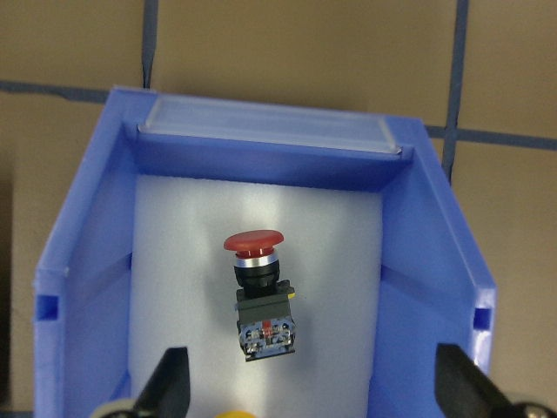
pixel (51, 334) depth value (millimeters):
164
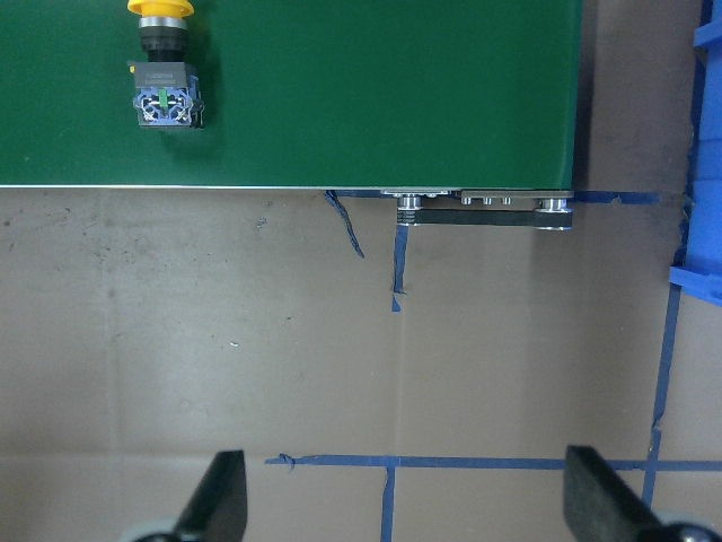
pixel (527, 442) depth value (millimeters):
471
